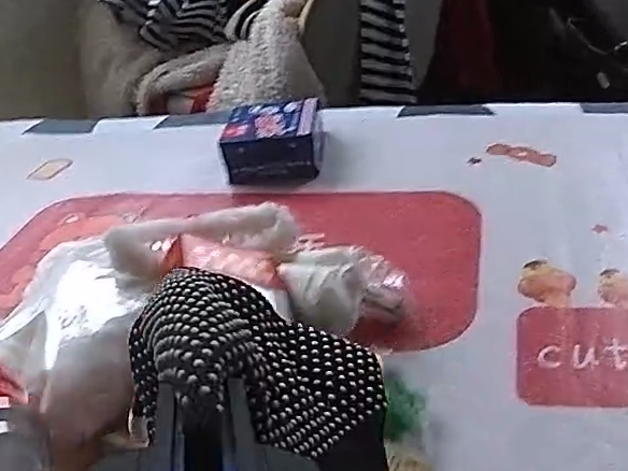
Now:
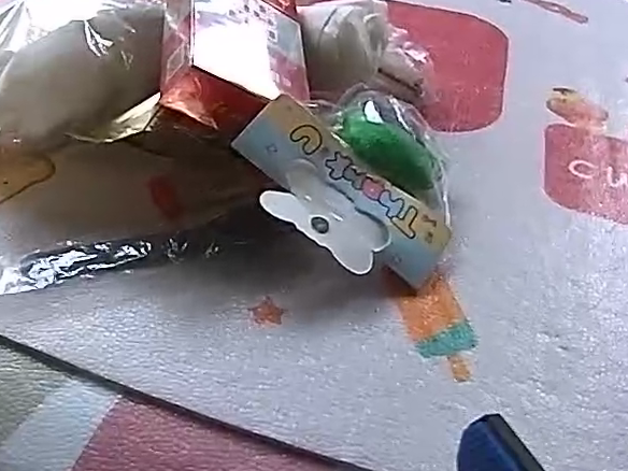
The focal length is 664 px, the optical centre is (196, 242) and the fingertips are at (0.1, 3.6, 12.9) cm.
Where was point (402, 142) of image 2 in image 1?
[383, 398]
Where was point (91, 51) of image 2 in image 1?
[114, 360]
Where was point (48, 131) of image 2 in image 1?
[94, 432]
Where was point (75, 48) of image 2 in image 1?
[101, 361]
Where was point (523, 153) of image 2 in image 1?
[497, 354]
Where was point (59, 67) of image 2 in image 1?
[91, 379]
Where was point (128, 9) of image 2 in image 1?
[137, 308]
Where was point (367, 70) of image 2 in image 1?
[348, 319]
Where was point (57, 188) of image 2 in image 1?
out of view
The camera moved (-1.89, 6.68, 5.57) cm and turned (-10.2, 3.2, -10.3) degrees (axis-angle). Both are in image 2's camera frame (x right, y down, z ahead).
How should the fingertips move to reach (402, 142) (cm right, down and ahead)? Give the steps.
Same point in image 1: (383, 398)
Lens distortion: too large to triangulate
Depth by eye ≈ 23.2 cm
Right of the camera ≈ 7.5 cm
Down from the camera ≈ -3.7 cm
From the fingertips = (right, down, depth) − fingertips = (7.5, -3.7, 23.2) − (0.1, 3.6, 12.9) = (7.4, -7.3, 10.3) cm
Between the fingers? no
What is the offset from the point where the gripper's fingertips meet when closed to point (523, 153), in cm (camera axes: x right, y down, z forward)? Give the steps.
Same point in image 1: (497, 354)
Lens distortion: too large to triangulate
Depth by eye ≈ 27.4 cm
Right of the camera ≈ 14.8 cm
Down from the camera ≈ -4.1 cm
From the fingertips = (right, down, depth) − fingertips = (14.8, -4.1, 27.4) − (0.1, 3.6, 12.9) = (14.7, -7.7, 14.5) cm
Between the fingers? no
